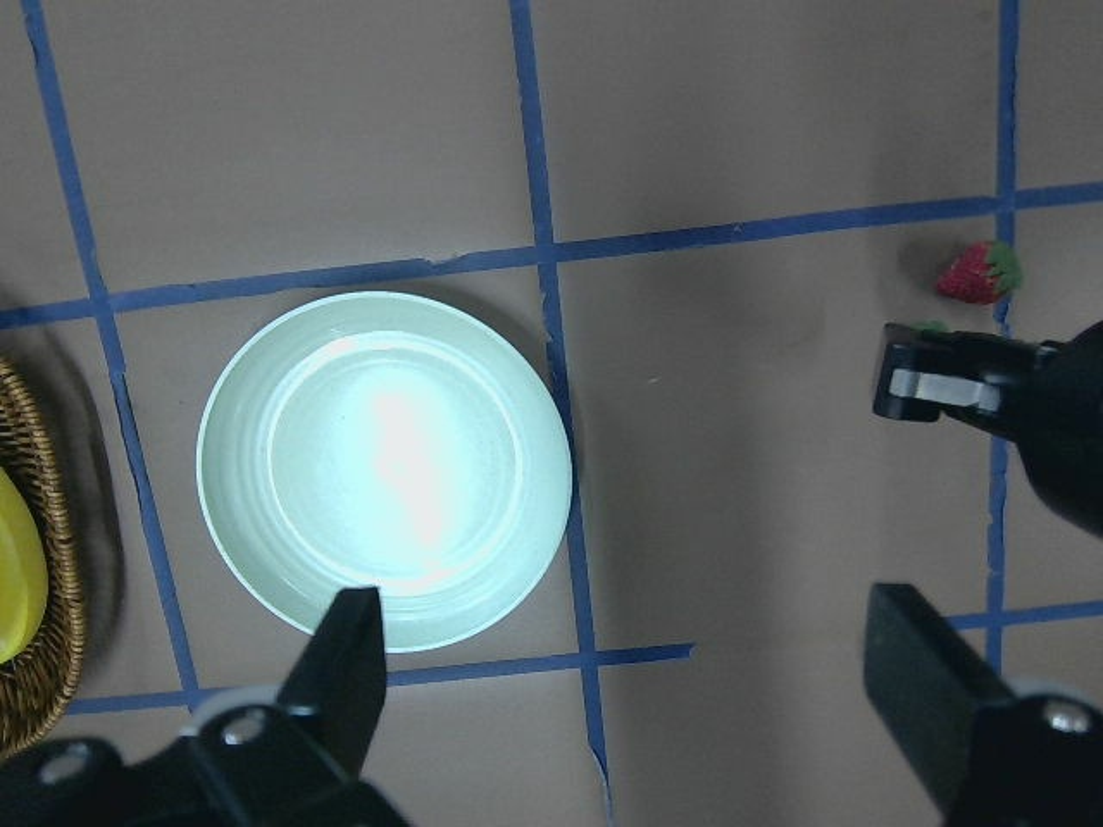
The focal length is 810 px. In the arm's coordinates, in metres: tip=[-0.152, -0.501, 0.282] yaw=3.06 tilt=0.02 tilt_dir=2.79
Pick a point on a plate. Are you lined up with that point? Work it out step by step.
Plate: at (381, 447)
Spot straight below the gripper: (590, 373)
Gap right in the image ≈ -0.114 m
Gap up in the image ≈ -0.038 m
Image right, in the arm's axes = (cos(yaw), sin(yaw)) = (cos(3.06), sin(3.06)) = (-0.997, 0.082)
Image up, in the arm's axes = (-sin(yaw), cos(yaw)) = (-0.082, -0.997)
Move = gap right × image right + gap up × image up = -0.114 × (-0.997, 0.082) + (-0.038) × (-0.082, -0.997) = (0.117, 0.029) m
Goal = tip + move = (-0.152, -0.501) + (0.117, 0.029) = (-0.035, -0.472) m
Length of the move = √(0.117² + 0.029²) = 0.121 m
Lined up (within 0.02 m)? 0.121 ≥ 0.02, so no
